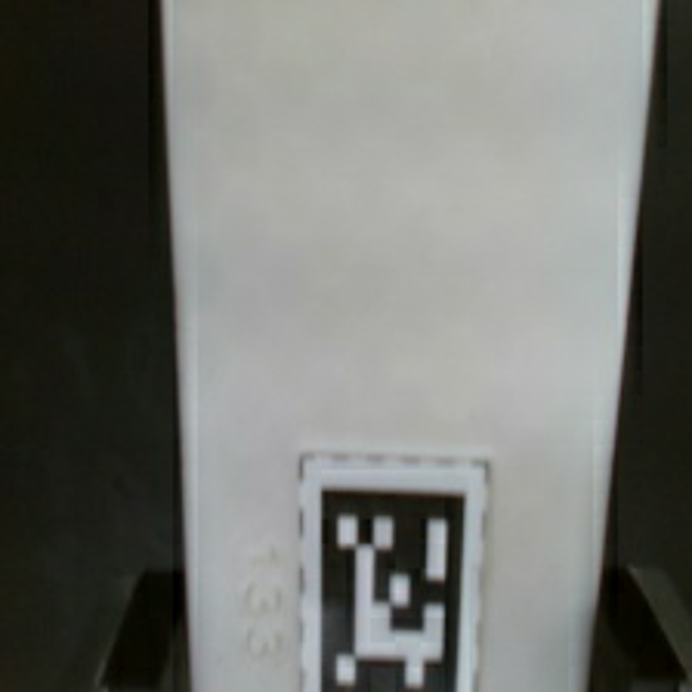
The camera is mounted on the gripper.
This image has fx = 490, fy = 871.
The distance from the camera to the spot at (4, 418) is 19 cm.
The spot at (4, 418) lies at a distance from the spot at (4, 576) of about 4 cm.
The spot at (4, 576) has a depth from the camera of 19 cm.
